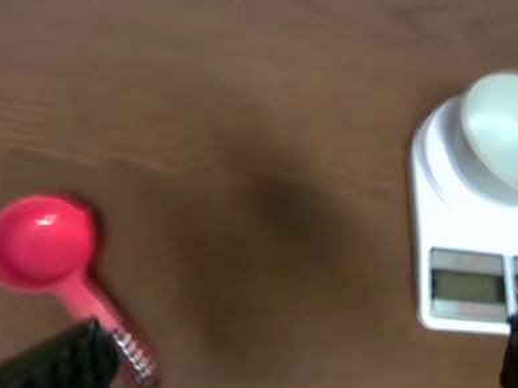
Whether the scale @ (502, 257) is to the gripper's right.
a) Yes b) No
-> a)
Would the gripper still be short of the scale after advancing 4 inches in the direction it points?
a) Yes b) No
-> a)
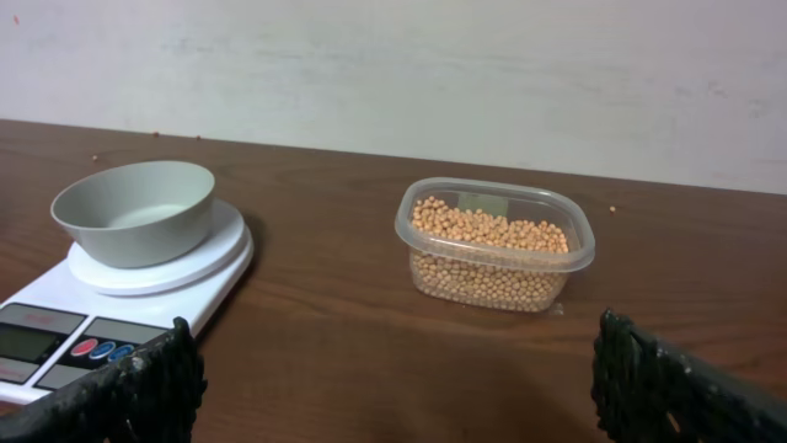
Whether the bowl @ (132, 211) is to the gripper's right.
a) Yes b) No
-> b)
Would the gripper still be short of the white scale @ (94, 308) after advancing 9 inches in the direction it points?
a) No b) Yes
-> a)
